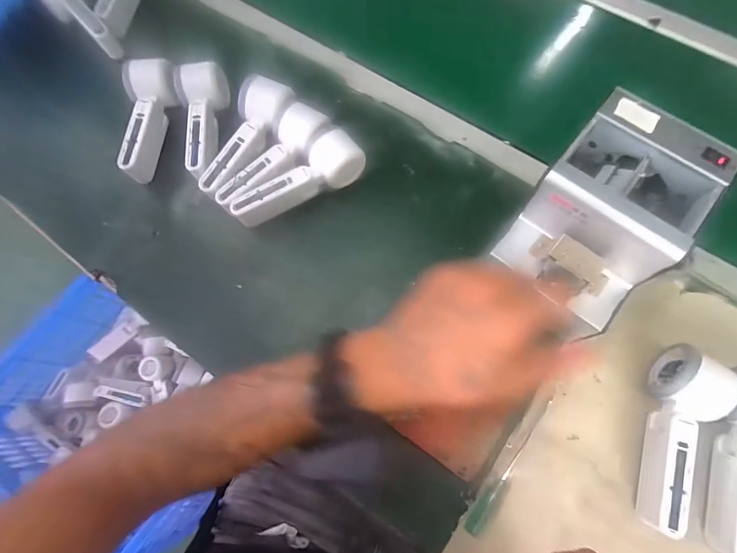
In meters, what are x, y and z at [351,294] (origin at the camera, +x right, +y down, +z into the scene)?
(-0.018, 0.021, 0.438)

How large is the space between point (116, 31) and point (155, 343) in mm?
584

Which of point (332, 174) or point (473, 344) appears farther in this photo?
point (332, 174)

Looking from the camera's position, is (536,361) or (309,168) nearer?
(536,361)

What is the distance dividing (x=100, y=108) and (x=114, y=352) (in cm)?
48.0

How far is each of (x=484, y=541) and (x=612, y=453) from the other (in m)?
0.153

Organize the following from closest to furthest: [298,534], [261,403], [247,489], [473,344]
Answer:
[473,344] < [261,403] < [298,534] < [247,489]

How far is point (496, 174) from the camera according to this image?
0.468 meters

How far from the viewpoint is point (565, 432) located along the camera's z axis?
14.90 inches

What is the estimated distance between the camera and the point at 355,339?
280 millimetres

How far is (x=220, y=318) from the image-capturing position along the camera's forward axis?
0.437 meters

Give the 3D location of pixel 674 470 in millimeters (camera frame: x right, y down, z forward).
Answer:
(268, 169, 326)

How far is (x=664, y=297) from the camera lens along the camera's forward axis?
0.408 meters

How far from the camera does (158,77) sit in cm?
48.4

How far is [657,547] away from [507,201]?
14.42 inches

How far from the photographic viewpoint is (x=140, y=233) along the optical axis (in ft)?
1.520

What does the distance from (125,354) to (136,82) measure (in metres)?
0.597

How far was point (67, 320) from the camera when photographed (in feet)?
2.488

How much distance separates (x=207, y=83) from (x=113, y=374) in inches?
26.15

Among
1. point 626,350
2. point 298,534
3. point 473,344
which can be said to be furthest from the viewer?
point 298,534

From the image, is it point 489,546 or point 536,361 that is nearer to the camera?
point 536,361

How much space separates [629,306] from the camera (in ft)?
1.329

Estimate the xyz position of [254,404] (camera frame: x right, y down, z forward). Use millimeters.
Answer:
(-80, 91, 277)
